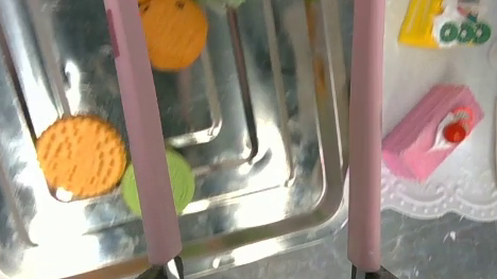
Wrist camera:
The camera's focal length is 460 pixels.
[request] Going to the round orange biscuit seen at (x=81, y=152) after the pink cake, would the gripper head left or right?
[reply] left
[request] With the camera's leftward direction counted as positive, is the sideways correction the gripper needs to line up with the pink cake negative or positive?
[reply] negative
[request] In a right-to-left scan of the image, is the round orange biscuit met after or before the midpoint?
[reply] after
